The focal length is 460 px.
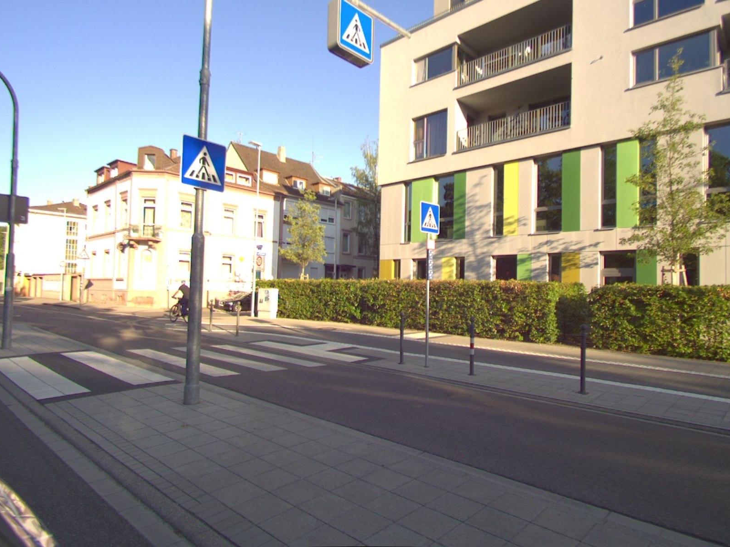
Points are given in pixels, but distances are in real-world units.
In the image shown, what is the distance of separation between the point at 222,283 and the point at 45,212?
124 ft

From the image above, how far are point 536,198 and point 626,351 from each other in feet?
25.8

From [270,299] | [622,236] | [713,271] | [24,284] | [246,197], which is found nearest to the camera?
[713,271]

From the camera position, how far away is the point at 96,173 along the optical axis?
128 feet

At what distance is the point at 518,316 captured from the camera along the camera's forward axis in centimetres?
1358

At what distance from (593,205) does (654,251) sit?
4.20 meters

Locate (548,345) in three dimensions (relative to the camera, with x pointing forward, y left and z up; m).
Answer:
(12.76, -5.14, -1.97)

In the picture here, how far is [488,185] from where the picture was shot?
62.6 feet

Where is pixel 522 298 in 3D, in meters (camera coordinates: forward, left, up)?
(13.85, -4.81, -0.75)

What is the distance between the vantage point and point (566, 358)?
10.4 m

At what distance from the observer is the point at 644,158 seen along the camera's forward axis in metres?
15.3

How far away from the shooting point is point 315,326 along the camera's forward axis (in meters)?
18.2

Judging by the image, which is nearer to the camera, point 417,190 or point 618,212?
point 618,212

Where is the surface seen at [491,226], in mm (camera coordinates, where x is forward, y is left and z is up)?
(18945, -5267, 1894)

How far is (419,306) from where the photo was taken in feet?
52.8

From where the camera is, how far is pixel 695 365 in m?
9.68

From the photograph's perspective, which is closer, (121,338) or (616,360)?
(616,360)

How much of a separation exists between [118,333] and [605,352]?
14.1 meters

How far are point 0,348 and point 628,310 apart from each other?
48.4ft

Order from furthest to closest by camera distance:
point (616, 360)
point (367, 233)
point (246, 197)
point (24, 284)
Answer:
1. point (24, 284)
2. point (367, 233)
3. point (246, 197)
4. point (616, 360)

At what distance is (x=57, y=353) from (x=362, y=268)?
140 ft

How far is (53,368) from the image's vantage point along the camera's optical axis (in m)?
7.70

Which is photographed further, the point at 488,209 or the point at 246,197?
the point at 246,197
